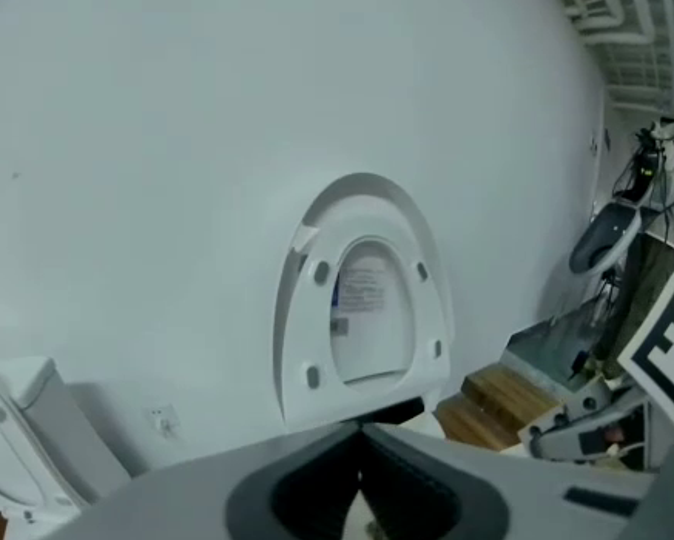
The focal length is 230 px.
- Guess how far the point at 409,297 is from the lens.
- 490 mm.
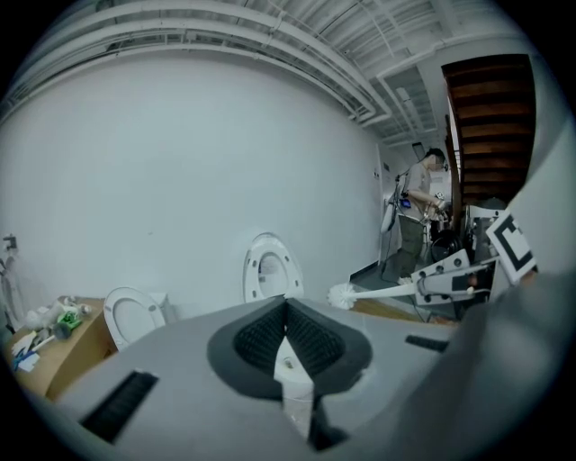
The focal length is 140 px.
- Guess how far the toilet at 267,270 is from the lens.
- 890 mm.
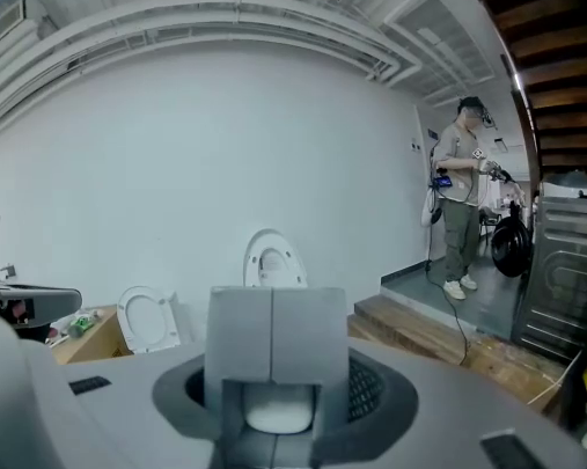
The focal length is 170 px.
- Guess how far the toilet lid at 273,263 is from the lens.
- 1163 mm.
